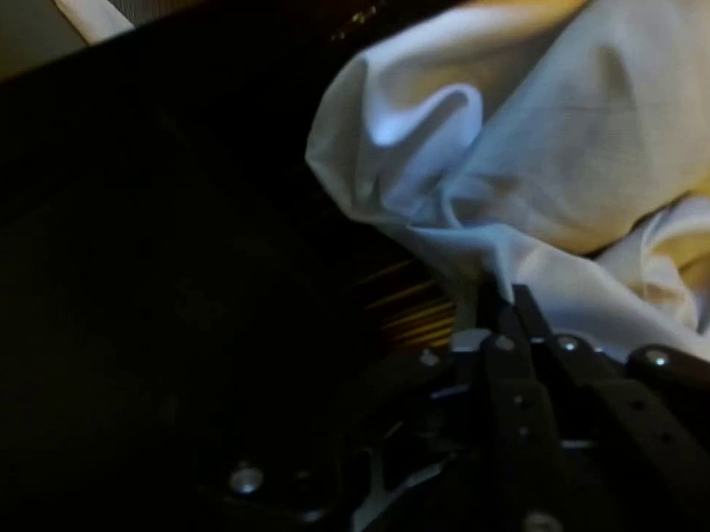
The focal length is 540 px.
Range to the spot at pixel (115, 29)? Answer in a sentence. The depth of the spot at pixel (115, 29) is 78 centimetres.
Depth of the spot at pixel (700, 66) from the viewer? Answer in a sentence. The distance between the lens and the spot at pixel (700, 66) is 15 centimetres.
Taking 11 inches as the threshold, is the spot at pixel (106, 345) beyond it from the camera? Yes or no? No.
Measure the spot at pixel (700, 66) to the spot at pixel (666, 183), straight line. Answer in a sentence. The spot at pixel (700, 66) and the spot at pixel (666, 183) are 3 centimetres apart.
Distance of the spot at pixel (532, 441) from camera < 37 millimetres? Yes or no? No.
